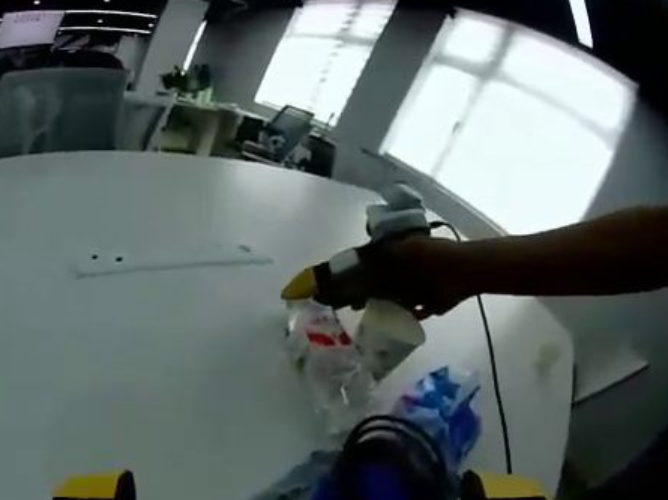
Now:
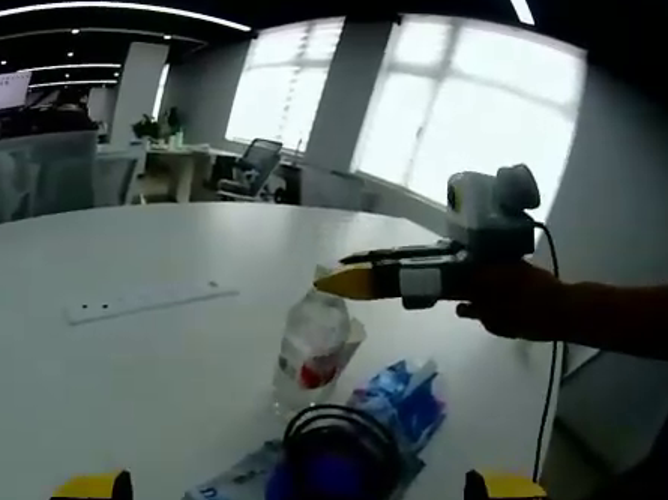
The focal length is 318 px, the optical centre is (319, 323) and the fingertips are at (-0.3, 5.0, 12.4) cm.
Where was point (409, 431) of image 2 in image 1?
[455, 449]
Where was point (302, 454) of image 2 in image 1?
[351, 470]
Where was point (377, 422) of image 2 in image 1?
[428, 437]
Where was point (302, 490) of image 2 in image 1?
out of view
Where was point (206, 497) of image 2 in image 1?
out of view
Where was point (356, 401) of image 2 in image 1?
[403, 410]
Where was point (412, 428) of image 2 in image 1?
[456, 445]
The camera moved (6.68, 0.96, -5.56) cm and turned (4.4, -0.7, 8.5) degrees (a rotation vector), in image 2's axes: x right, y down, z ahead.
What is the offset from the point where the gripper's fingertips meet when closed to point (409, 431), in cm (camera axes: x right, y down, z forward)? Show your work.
In image 1: (455, 449)
Lens distortion: too large to triangulate
Depth ≈ 35.1 cm
Right of the camera ≈ 10.7 cm
Down from the camera ≈ 12.8 cm
From the fingertips = (right, down, depth) − fingertips = (10.7, 12.8, 35.1) − (-0.3, 5.0, 12.4) = (11.0, 7.8, 22.7) cm
Would the fingertips close on that exact spot? no
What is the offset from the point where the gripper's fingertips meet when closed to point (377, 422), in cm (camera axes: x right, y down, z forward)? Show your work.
In image 1: (428, 437)
Lens distortion: too large to triangulate
Depth ≈ 33.8 cm
Right of the camera ≈ 6.5 cm
Down from the camera ≈ 11.0 cm
From the fingertips = (right, down, depth) − fingertips = (6.5, 11.0, 33.8) − (-0.3, 5.0, 12.4) = (6.8, 6.0, 21.4) cm
Would the fingertips close on that exact spot? no
